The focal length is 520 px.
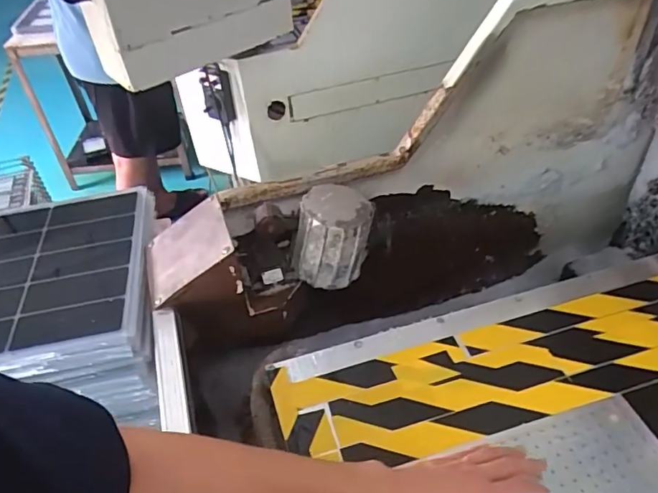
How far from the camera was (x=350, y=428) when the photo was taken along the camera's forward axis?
0.583 meters

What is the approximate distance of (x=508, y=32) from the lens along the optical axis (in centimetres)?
68.6

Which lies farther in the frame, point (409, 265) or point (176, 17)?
point (176, 17)

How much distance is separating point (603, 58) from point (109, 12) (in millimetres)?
898

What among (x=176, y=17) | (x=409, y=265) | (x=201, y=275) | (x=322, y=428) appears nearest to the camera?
(x=322, y=428)

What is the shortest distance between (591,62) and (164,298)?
67.5cm

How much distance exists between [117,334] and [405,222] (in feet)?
1.552

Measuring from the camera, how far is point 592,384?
605 mm

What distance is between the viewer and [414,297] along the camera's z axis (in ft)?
3.200

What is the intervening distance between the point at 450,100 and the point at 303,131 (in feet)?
2.343

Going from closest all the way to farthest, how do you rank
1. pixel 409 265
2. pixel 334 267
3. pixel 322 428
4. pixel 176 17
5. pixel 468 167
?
pixel 322 428
pixel 334 267
pixel 468 167
pixel 409 265
pixel 176 17

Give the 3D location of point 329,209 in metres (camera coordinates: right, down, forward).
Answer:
(0.000, -0.046, 0.685)

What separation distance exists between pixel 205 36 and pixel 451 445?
0.972 m

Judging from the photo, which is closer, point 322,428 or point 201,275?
point 322,428

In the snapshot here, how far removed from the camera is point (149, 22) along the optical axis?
3.506 ft

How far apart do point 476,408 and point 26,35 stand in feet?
8.282

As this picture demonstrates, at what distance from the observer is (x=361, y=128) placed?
55.37 inches

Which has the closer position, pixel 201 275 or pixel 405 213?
pixel 201 275

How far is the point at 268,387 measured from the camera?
651 mm

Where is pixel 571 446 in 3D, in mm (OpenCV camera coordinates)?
(263, 218, 549)

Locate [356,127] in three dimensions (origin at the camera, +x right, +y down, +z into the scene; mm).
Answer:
(71, -309, 1400)

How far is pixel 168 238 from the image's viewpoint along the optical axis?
736mm

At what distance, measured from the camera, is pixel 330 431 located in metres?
0.584
